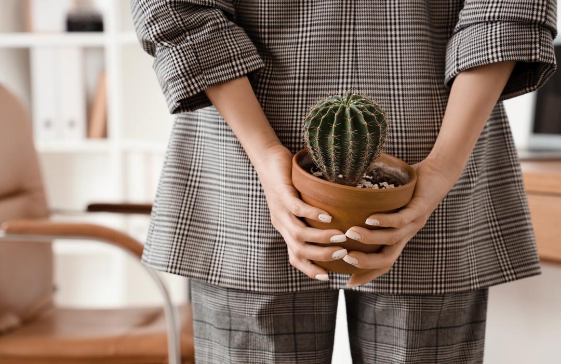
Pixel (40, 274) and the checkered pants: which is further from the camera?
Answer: Pixel (40, 274) sits farther back.
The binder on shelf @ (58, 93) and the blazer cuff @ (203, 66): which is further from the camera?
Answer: The binder on shelf sits farther back.
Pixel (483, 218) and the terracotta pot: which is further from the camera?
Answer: Pixel (483, 218) sits farther back.
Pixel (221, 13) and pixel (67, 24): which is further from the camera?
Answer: Pixel (67, 24) sits farther back.
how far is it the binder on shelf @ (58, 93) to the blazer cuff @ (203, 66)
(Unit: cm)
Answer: Roughly 164.0 cm in a straight line.
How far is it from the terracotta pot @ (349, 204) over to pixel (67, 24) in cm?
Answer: About 195.6 cm, straight-line.
